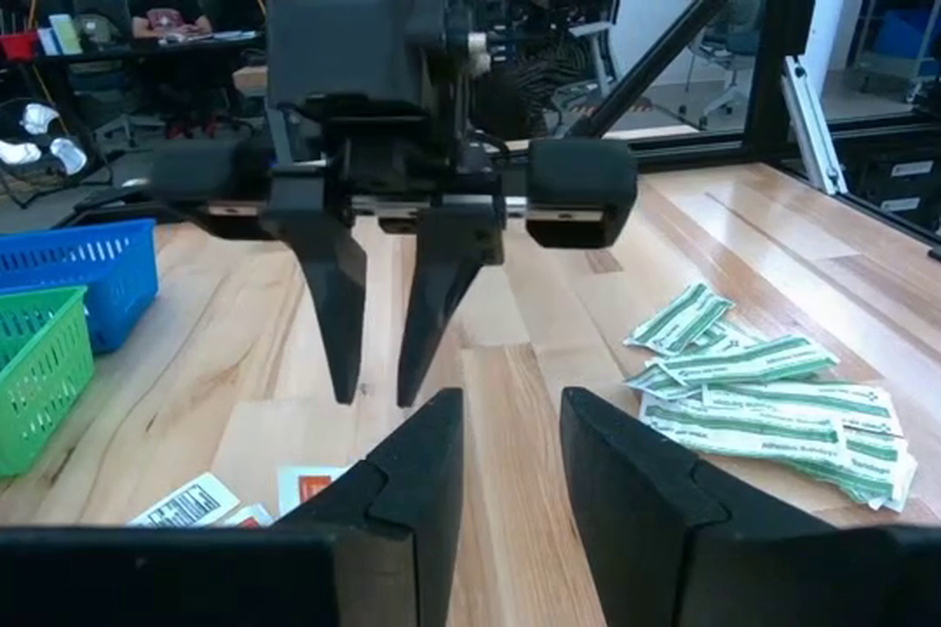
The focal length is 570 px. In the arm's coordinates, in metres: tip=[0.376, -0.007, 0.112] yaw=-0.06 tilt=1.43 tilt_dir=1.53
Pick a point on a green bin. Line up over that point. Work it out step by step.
Green bin: pixel (35, 345)
Where the gripper would land: below the image
Gap right in the image ≈ -0.234 m
Gap up in the image ≈ 0.152 m
Image right, in the arm's axes = (cos(yaw), sin(yaw)) = (cos(-0.06), sin(-0.06)) = (0.998, -0.060)
Image up, in the arm's axes = (-sin(yaw), cos(yaw)) = (0.060, 0.998)
Move = gap right × image right + gap up × image up = -0.234 × (0.998, -0.060) + 0.152 × (0.060, 0.998) = (-0.224, 0.166) m
Goal = tip + move = (0.376, -0.007) + (-0.224, 0.166) = (0.152, 0.159) m
Distance to move = √((-0.224)² + 0.166²) = 0.279 m
Lined up to begin with (within 0.02 m)? 0.279 ≥ 0.02, so no
